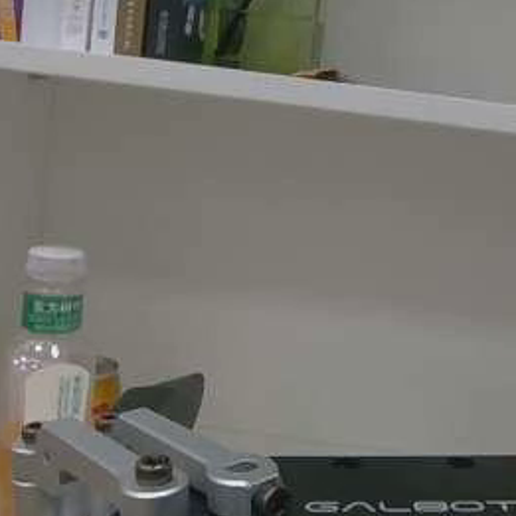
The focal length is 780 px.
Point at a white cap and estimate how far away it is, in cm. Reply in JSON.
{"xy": [52, 263], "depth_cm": 54.6}
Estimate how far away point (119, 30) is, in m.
0.562
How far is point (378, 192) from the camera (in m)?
0.761
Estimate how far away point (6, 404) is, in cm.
54.9
